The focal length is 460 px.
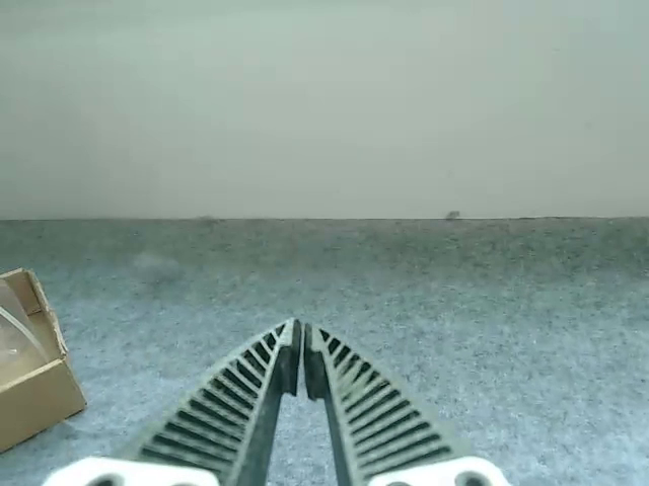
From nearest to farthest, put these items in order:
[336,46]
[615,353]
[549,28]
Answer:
[615,353] < [549,28] < [336,46]

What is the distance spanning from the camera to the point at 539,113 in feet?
1.303

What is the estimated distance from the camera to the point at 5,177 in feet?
1.806

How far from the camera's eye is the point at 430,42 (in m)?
0.386

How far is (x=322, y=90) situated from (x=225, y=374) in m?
0.364

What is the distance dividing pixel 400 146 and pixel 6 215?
0.503 metres

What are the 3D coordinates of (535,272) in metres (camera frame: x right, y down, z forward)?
(0.159, 0.024, 0.365)

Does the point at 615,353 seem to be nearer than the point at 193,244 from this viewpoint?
Yes

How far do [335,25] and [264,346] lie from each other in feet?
1.153

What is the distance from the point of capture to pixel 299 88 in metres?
0.428

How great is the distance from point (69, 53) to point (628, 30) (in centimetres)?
50.4

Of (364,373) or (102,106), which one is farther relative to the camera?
(102,106)

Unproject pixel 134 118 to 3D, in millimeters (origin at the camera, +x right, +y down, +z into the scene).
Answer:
(-211, -130, 479)

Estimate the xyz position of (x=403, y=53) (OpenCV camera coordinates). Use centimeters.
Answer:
(5.7, -16.4, 39.5)

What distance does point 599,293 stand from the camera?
33.5 centimetres

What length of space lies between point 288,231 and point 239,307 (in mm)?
127

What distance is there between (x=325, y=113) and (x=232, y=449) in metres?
0.387

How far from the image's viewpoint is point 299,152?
45.9cm

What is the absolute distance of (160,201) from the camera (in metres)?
0.524

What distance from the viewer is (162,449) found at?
8.0 centimetres

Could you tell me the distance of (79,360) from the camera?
329 millimetres

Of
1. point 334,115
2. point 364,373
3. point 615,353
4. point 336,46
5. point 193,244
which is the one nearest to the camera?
point 364,373

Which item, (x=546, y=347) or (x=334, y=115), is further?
(x=334, y=115)
